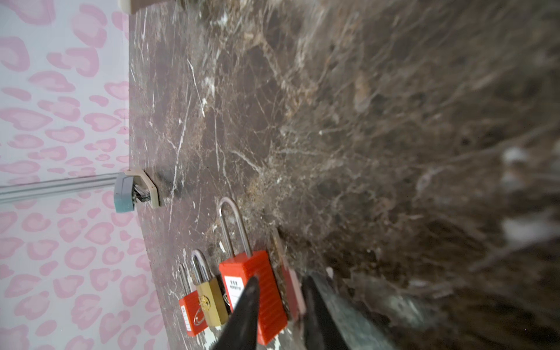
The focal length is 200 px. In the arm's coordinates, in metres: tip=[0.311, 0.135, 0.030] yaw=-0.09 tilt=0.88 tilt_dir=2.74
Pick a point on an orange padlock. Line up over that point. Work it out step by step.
Orange padlock: pixel (246, 265)
Where the gripper would land: (304, 268)
Gap right in the image: about -0.031 m
Gap up in the image: about -0.006 m
Image right, in the arm's axes = (cos(yaw), sin(yaw)) = (cos(-0.09), sin(-0.09)) = (0.996, -0.090)
Image up, in the arm's axes = (-sin(yaw), cos(yaw)) = (0.090, 0.996)
Move = gap right * image right + gap up * image up = -0.031 * (0.996, -0.090) + (-0.006) * (0.090, 0.996) = (-0.031, -0.003) m
Goal = tip + move = (0.311, 0.135) + (-0.031, -0.003) = (0.280, 0.132) m
Distance to move = sqrt((-0.031)^2 + (-0.003)^2) = 0.031 m
Lined up to begin with (within 0.02 m)? 0.031 >= 0.02, so no
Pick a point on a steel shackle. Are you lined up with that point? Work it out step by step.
Steel shackle: pixel (226, 199)
Where the gripper would land: (304, 268)
Gap right in the image: about -0.075 m
Gap up in the image: about 0.018 m
Image right, in the arm's axes = (cos(yaw), sin(yaw)) = (cos(-0.09), sin(-0.09)) = (0.996, -0.090)
Image up, in the arm's axes = (-sin(yaw), cos(yaw)) = (0.090, 0.996)
Move = gap right * image right + gap up * image up = -0.075 * (0.996, -0.090) + 0.018 * (0.090, 0.996) = (-0.073, 0.025) m
Goal = tip + move = (0.311, 0.135) + (-0.073, 0.025) = (0.238, 0.160) m
Distance to move = sqrt((-0.073)^2 + 0.025^2) = 0.077 m
Lined up (within 0.02 m)? 0.077 >= 0.02, so no
